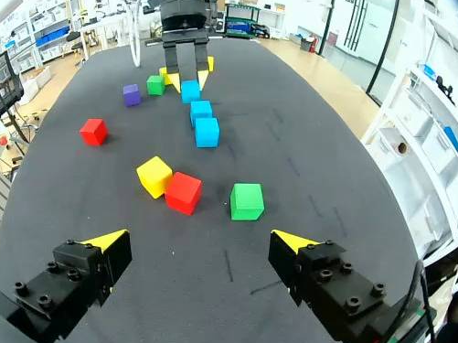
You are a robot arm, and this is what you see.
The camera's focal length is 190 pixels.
(1) For the green cube at (x=247, y=201) and the light blue cube at (x=206, y=126), whose distance to the camera is larger? Answer in a sentence.
Solution: The light blue cube is deeper.
(2) Before I pick it up, is the light blue cube at (x=206, y=126) wider than 50 mm? Reply YES or NO.
Solution: NO.
(3) What's the distance between the red cube at (x=184, y=190) and the light blue cube at (x=206, y=126)? Tell me briefly.
Solution: Around 103 mm, point to point.
